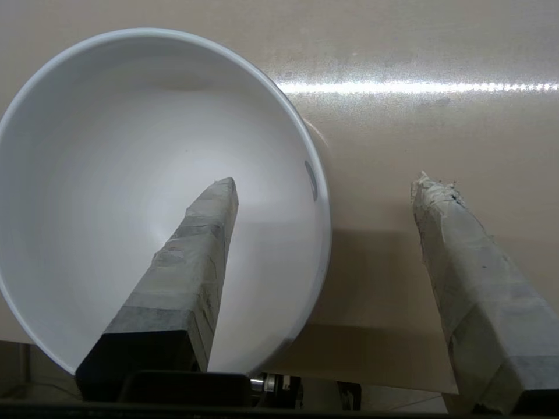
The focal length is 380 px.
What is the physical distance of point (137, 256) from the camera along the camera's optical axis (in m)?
0.168

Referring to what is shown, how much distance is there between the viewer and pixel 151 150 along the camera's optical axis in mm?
164

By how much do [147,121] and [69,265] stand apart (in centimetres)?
6.5

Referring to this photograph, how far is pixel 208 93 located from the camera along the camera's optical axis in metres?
0.147

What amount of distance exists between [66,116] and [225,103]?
0.195 ft

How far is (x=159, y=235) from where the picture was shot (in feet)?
0.570

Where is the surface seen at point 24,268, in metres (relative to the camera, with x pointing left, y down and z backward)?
(0.091, 0.021, -0.137)

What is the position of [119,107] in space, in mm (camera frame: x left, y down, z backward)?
(63, -40, -151)

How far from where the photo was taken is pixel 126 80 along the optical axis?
0.465 ft

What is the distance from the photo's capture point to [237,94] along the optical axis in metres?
0.143

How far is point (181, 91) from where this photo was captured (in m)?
0.147

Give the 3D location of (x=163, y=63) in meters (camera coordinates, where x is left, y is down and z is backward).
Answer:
(0.041, -0.051, -0.135)

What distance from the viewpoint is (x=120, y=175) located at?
0.539ft

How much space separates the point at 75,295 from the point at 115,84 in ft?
0.269

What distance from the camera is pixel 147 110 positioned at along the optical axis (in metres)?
0.153
